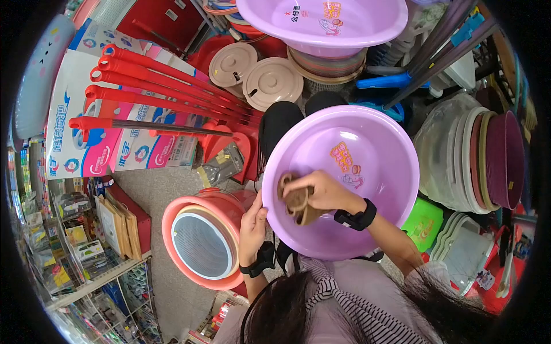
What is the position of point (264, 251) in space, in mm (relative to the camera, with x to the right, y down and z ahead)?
(-20, 182, 360)

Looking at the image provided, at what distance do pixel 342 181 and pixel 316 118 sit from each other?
201 millimetres

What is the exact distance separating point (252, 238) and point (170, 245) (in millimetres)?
408

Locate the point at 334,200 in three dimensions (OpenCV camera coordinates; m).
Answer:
(0.110, 0.056, 0.303)

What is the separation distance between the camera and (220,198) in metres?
0.59

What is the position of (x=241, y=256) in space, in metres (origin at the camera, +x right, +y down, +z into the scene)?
(-0.067, 0.175, 0.322)

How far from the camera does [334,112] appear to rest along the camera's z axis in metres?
0.27

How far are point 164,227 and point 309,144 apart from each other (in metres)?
0.55

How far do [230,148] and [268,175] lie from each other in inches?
23.11

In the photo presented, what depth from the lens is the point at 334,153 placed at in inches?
15.44

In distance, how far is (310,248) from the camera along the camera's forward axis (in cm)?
35.7

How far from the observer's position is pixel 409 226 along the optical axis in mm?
501

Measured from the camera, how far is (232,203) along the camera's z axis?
0.58 m

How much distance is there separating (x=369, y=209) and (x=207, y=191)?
0.52 meters

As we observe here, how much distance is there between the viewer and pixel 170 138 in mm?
646

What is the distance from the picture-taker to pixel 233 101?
66.5 cm

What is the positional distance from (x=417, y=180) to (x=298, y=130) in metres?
0.26

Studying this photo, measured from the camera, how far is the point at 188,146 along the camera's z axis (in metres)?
0.84
